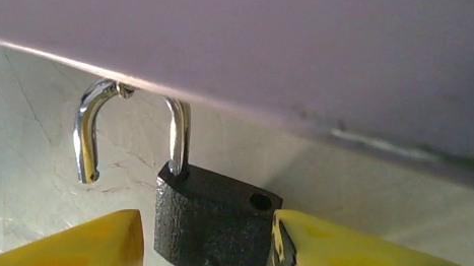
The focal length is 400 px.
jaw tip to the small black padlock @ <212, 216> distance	0.5 cm.
